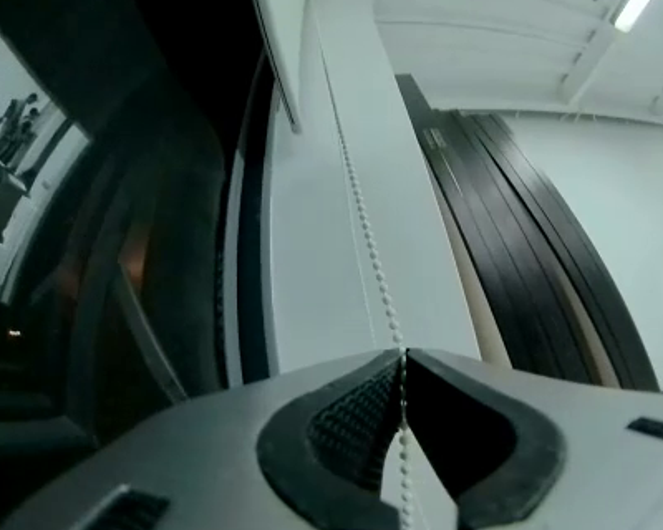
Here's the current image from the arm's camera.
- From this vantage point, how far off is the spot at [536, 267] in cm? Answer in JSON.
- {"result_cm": 43.6}
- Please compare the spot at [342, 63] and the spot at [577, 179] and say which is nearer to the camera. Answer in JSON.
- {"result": "spot at [342, 63]"}
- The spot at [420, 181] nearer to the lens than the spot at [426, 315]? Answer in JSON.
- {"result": false}
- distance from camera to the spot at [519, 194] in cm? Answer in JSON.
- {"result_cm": 48.6}
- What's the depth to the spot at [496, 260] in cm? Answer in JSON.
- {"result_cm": 35.6}
